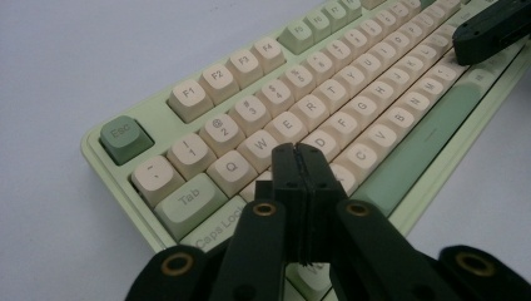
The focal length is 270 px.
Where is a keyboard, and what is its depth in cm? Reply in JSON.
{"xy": [348, 84], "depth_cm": 16.3}
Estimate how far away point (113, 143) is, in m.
0.12
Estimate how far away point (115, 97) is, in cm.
18.7
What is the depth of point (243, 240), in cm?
6.0
